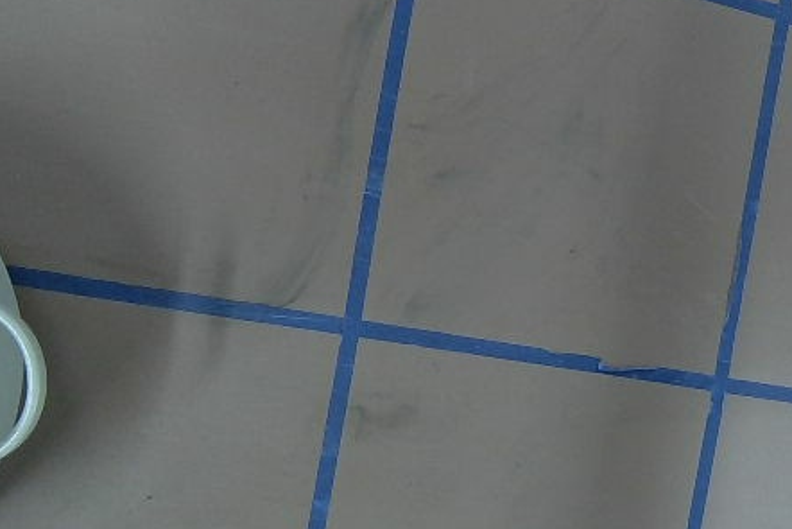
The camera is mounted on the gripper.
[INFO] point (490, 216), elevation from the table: 0.0 cm
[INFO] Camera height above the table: 47.5 cm
